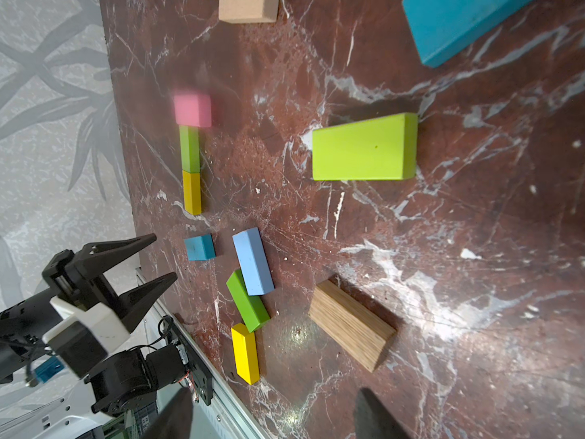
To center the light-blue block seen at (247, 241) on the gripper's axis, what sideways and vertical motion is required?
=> left: 3 centimetres and down: 3 centimetres
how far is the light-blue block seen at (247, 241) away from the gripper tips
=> roughly 18 centimetres
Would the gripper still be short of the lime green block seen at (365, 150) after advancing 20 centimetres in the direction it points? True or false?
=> false
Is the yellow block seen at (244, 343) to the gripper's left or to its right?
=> left
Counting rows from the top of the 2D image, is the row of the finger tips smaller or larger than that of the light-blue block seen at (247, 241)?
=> larger
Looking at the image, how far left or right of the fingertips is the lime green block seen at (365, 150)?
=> right: 5 centimetres
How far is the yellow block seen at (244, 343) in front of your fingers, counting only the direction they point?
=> roughly 17 centimetres
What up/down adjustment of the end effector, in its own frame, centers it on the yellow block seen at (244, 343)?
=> down: 15 centimetres
